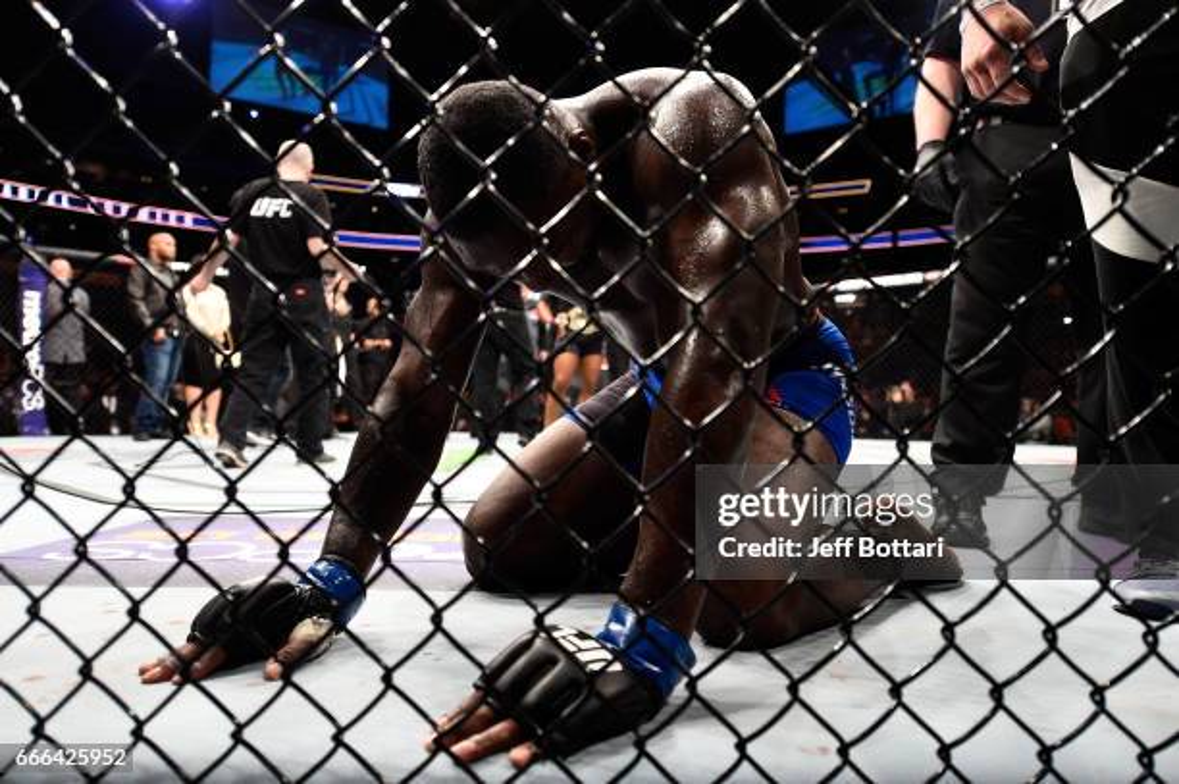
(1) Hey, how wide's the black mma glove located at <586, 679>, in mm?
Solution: 112 mm
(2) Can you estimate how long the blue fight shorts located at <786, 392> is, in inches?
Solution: 16.6 in
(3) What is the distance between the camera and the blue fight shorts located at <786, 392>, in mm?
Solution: 1473 mm
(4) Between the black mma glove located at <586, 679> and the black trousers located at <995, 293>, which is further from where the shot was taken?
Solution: the black trousers
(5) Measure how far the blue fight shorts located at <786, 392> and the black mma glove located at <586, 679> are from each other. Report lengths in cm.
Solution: 61.9 cm
